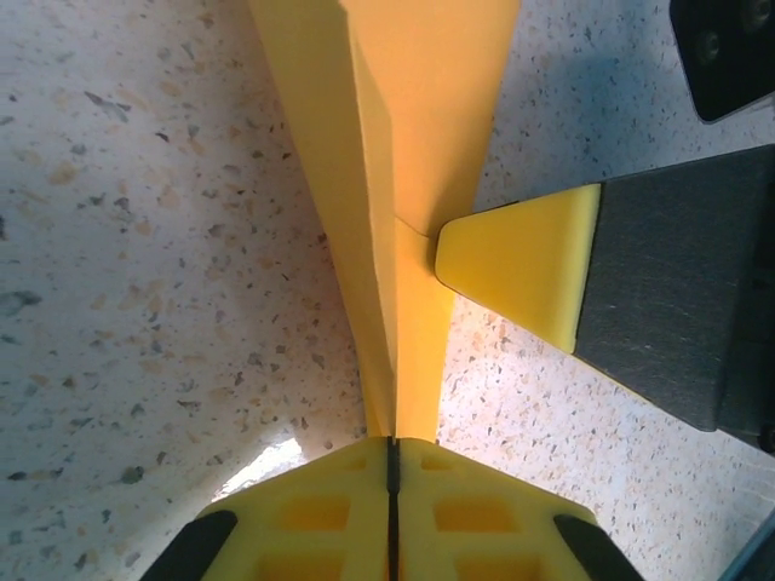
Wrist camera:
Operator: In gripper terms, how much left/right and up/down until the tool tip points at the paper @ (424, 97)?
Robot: 0.7 cm to the right and 6.2 cm up, roughly.
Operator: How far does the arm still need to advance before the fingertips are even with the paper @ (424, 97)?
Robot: 5.8 cm ahead.
